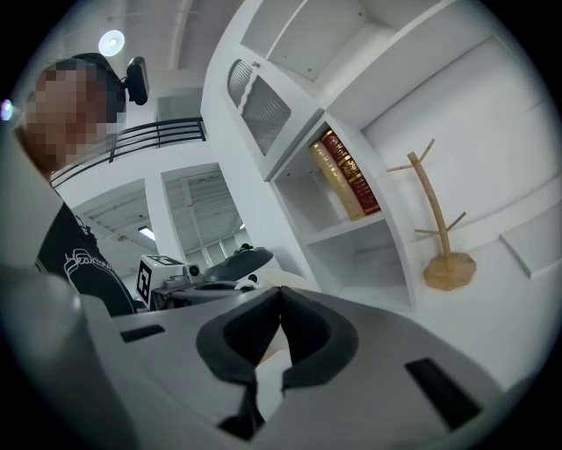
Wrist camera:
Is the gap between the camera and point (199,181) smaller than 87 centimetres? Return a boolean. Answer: false
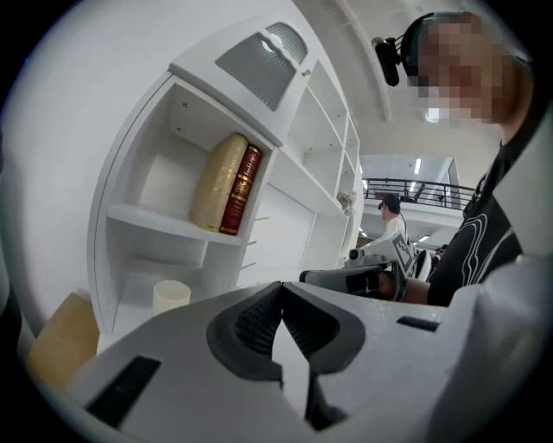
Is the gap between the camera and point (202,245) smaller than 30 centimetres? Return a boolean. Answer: false
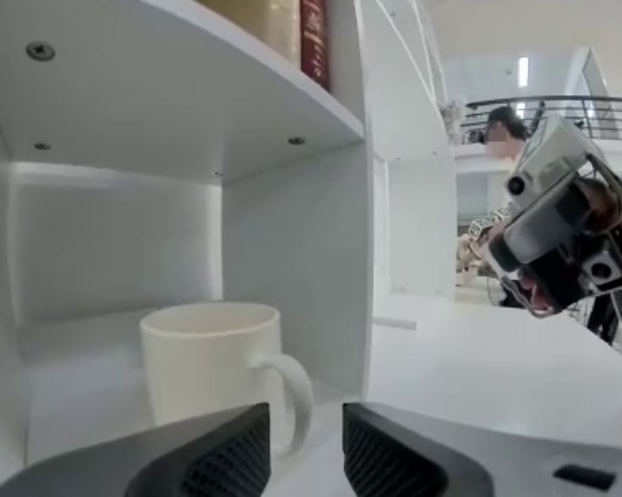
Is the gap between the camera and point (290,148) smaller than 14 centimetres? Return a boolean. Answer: false
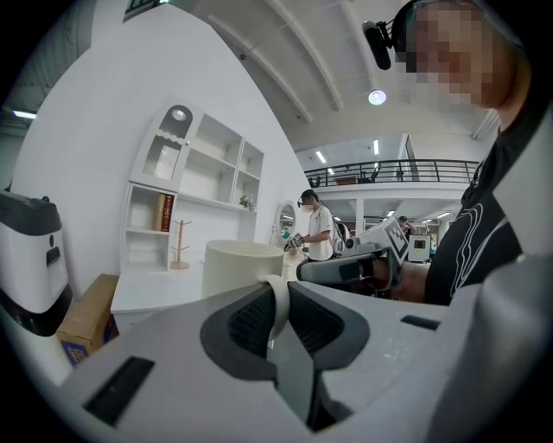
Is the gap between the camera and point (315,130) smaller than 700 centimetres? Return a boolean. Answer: true
